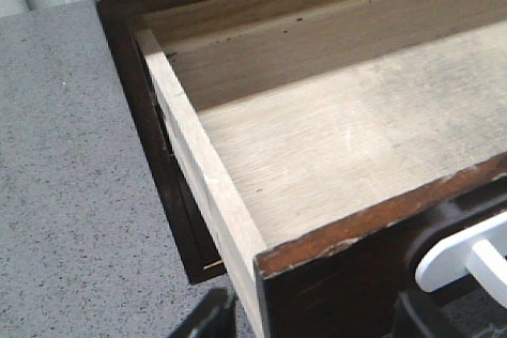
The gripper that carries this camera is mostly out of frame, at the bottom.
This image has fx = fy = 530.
[request] The drawer near [337, 102], left of the hand or right of it?
[reply] right
[request] How far forward is the drawer near [337, 102], measured from the fingertips along where the gripper points? Round it.
[reply] approximately 22 centimeters
